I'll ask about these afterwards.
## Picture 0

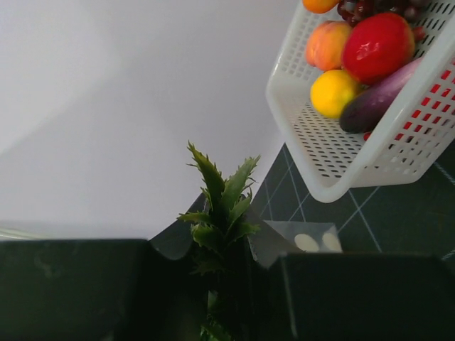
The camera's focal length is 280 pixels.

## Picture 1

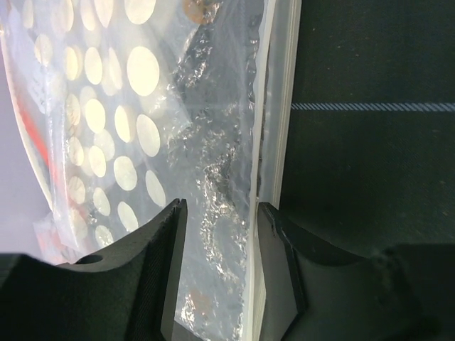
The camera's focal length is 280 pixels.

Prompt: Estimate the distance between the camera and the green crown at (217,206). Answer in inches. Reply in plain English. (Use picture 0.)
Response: Maybe 4.4 in.

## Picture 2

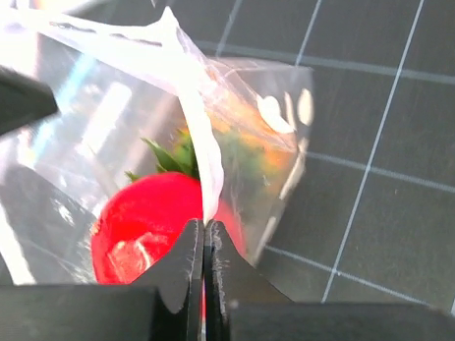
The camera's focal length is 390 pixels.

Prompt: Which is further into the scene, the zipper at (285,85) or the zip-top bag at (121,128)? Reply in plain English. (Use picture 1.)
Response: I'd go with the zip-top bag.

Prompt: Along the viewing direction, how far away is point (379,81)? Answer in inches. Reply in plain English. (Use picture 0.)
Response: The depth is 12.1 in.

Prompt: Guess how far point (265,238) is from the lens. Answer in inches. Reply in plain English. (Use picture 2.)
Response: Roughly 16.1 in from the viewpoint.

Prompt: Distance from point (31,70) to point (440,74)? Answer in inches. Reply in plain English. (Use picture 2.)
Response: That's roughly 22.1 in.

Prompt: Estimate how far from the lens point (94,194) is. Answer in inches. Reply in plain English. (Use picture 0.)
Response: Somewhere near 30.4 in.

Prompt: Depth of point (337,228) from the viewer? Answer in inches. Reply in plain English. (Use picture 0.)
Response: That's 15.1 in.

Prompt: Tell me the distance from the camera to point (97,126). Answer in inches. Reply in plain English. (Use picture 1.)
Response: I'd estimate 9.6 in.

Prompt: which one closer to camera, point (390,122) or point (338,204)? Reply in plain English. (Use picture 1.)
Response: Going with point (390,122).

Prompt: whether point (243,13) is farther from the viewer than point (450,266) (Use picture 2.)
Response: Yep.

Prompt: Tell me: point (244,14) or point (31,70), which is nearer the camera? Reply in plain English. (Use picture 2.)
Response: Point (244,14), I think.

